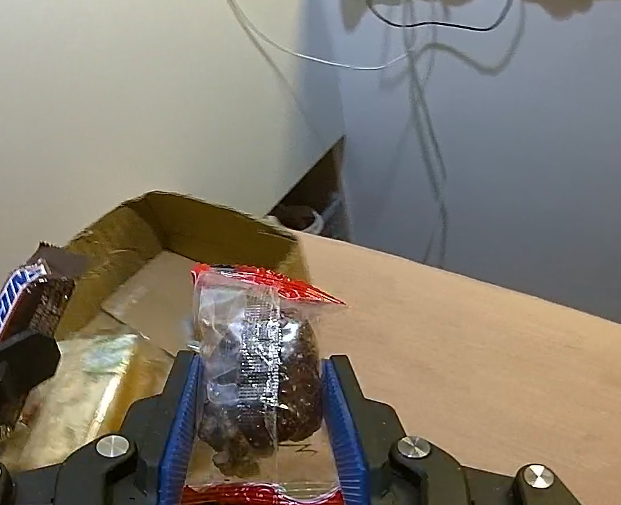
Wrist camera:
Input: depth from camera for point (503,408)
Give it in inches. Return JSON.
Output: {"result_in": 8.1}
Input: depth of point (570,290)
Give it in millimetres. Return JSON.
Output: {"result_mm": 668}
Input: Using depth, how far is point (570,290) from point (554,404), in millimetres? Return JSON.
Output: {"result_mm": 576}
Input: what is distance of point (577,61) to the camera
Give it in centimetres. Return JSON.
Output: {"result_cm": 44.6}
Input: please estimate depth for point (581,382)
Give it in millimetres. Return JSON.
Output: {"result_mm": 204}
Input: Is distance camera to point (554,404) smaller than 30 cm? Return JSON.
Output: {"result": true}
